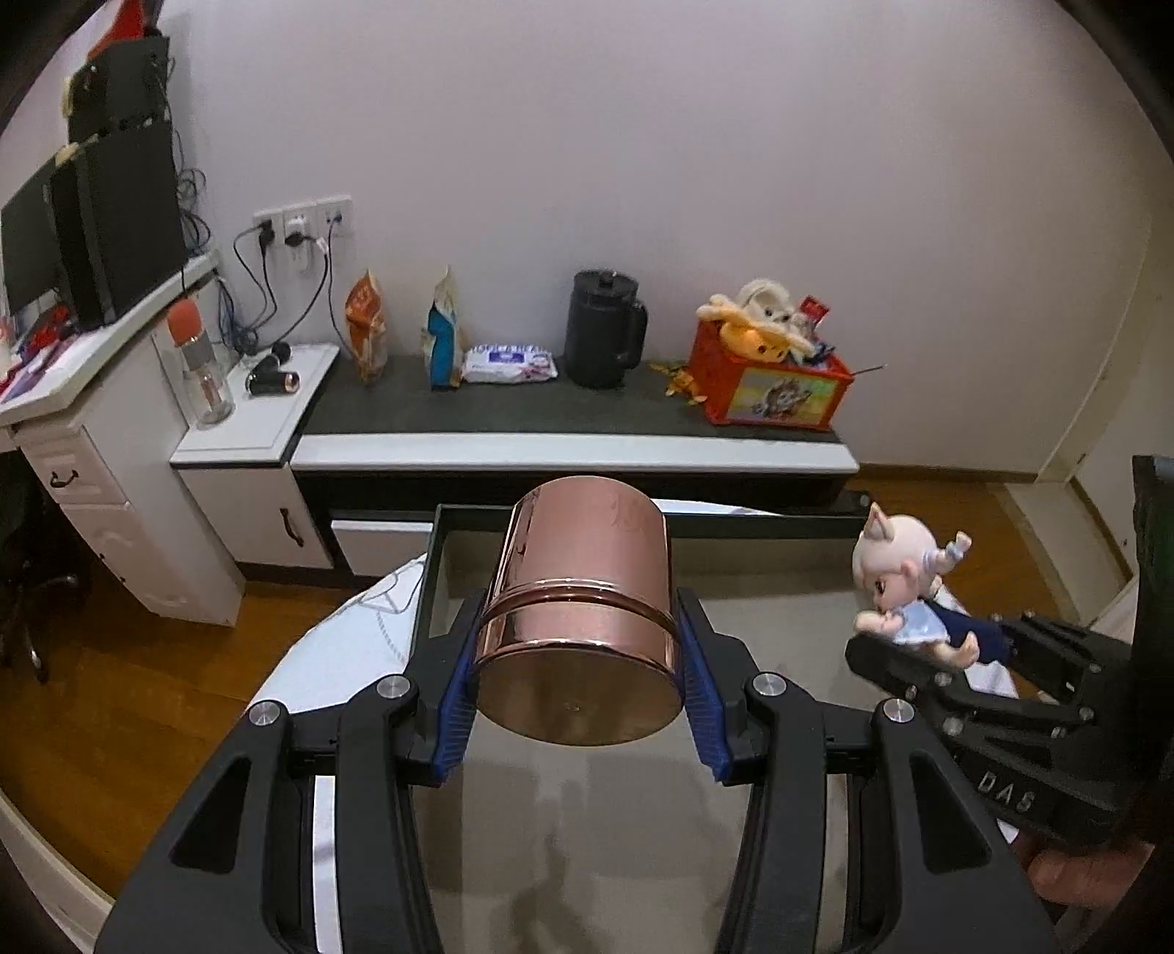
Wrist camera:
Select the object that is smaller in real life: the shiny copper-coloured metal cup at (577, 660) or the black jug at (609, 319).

shiny copper-coloured metal cup

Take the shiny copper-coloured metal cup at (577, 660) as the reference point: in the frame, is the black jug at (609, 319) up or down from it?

up

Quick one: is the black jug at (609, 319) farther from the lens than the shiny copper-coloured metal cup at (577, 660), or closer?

farther

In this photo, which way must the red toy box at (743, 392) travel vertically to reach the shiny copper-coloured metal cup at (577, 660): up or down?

down

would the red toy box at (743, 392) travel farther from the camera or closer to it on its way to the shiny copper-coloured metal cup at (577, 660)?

closer

